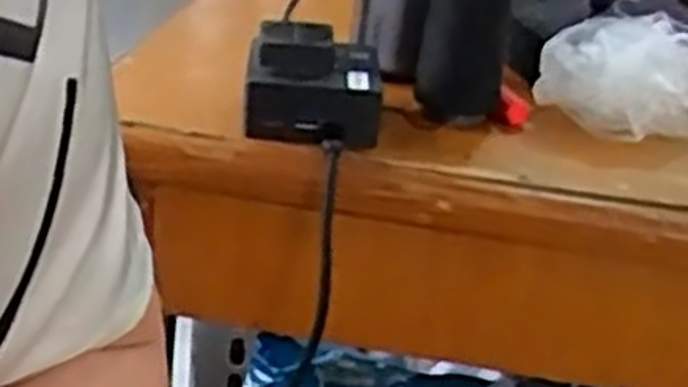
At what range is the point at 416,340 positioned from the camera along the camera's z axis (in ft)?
1.973

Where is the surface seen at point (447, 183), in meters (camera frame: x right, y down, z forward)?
(0.052, -0.005, 0.546)

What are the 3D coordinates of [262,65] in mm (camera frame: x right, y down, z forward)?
(-43, -66, 565)

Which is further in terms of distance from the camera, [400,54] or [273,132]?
[400,54]

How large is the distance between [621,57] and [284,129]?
0.197 m

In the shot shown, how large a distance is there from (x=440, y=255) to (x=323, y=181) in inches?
3.34

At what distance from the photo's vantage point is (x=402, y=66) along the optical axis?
65.5cm

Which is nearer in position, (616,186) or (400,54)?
(616,186)

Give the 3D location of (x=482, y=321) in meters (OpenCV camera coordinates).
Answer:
(0.074, 0.069, 0.577)

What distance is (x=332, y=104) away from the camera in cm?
56.0

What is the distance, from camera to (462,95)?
601mm

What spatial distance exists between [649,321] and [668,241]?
0.130 ft

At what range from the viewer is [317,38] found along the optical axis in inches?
22.87

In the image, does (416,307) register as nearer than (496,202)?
No

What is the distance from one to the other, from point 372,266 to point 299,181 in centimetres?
8.3

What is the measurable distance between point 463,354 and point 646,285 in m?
0.112

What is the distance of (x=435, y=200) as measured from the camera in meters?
0.541

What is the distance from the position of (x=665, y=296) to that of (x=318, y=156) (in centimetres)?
18.2

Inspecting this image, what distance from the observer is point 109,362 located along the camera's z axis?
0.344 meters

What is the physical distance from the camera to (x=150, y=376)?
0.357m

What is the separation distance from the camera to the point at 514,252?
562mm
